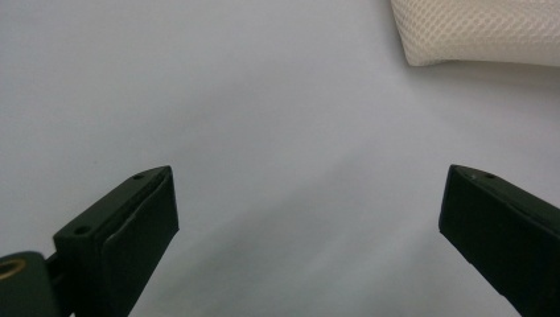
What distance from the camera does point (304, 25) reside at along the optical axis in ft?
0.683

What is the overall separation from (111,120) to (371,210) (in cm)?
15.1

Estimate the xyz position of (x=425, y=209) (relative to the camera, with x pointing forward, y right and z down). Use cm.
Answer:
(15.1, 7.7, 2.7)

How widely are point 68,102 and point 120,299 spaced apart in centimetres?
14.8

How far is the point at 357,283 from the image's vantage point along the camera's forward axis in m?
0.132

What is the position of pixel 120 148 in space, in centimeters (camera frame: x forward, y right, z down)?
(15.4, -8.6, -0.5)

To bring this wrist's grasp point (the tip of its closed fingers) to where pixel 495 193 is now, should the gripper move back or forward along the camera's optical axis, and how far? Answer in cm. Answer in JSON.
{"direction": "back", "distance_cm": 4.0}

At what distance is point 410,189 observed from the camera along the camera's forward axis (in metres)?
0.156

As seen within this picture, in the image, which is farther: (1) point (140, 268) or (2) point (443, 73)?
(2) point (443, 73)

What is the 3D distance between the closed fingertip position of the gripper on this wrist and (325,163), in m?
0.049

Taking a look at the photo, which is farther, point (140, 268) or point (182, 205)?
point (182, 205)

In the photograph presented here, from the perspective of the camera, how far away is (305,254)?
136mm

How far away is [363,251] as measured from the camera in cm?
13.9

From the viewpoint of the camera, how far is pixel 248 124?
0.547 ft

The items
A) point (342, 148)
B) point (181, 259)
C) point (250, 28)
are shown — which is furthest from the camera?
point (250, 28)

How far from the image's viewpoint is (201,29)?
199mm

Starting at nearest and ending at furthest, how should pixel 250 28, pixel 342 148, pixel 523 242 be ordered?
pixel 523 242
pixel 342 148
pixel 250 28

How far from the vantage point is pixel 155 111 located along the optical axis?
0.166 m

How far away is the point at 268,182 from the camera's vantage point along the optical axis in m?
0.151

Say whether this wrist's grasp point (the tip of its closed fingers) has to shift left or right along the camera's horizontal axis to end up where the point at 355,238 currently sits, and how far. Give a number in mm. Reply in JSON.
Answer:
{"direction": "right", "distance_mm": 28}

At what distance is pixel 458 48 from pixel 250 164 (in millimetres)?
147

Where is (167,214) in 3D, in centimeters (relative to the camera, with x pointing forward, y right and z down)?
(8.6, -3.4, 1.7)

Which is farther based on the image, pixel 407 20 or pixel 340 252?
pixel 407 20

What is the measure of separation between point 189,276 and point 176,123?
0.274 ft

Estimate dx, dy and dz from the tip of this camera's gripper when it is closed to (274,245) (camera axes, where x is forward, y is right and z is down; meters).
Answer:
(0.024, -0.012, 0.034)

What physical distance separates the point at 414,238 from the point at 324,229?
0.046 m

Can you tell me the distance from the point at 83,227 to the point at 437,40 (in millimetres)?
201
